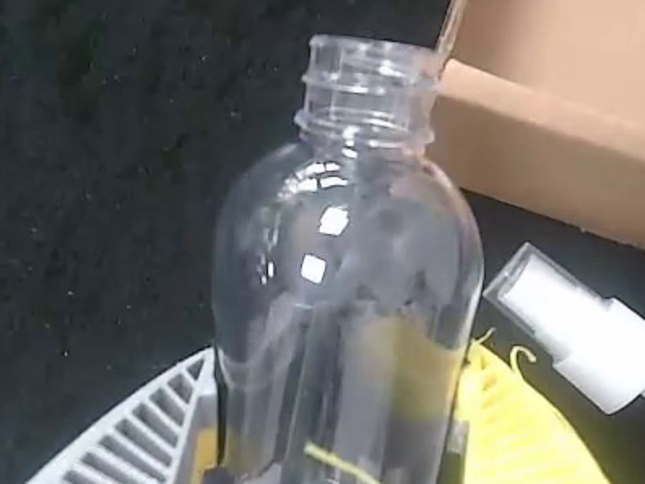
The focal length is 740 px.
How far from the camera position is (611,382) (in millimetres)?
168

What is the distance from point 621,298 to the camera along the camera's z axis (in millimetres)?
191

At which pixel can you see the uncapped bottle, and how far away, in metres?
(350, 211), 0.104 metres

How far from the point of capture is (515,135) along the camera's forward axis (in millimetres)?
156

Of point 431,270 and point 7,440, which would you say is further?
point 7,440

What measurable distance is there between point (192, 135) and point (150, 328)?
0.05 metres

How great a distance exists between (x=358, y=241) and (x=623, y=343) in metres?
0.10

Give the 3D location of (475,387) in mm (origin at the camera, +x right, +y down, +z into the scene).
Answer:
(25, 23, 118)

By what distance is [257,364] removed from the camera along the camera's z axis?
11.0 cm

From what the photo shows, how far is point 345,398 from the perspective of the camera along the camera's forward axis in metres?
0.11

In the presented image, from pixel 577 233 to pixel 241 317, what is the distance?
0.12m

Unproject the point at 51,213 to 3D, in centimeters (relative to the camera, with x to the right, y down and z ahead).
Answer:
(-7.0, -0.7, 19.1)

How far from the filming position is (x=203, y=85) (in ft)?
0.66

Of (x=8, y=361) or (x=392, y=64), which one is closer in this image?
(x=392, y=64)

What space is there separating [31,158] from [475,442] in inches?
5.55

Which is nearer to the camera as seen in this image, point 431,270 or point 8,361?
point 431,270

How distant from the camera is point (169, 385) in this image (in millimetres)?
116

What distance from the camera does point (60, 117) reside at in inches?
7.76
